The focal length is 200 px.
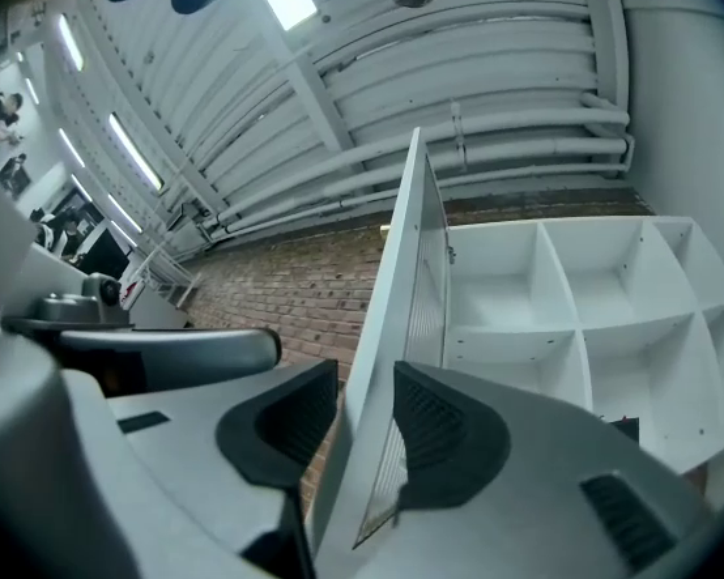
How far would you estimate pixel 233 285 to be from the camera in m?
1.603

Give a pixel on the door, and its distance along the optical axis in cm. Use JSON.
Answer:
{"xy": [399, 277], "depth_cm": 14.2}

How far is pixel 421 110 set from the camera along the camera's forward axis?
93.9 centimetres

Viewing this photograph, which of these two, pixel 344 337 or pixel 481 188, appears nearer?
pixel 344 337

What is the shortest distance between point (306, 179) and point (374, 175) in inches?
18.72

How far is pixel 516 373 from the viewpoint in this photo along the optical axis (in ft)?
1.450

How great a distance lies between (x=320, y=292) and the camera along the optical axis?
42.48 inches

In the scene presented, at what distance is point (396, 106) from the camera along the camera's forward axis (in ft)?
3.134

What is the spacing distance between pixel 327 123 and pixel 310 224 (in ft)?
2.759

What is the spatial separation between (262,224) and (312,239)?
64.3cm

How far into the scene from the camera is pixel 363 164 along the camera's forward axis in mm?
1356

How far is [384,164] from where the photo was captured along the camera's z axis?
1.313m

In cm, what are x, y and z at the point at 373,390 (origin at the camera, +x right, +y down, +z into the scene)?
(0.7, 6.1, 11.5)

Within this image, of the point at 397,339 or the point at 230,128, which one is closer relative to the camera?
the point at 397,339

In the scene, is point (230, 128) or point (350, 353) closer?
point (350, 353)

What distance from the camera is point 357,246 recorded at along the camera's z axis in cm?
118.7

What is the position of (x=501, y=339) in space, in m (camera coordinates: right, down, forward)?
(0.283, 0.107, 0.353)

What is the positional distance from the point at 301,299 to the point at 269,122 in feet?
4.854
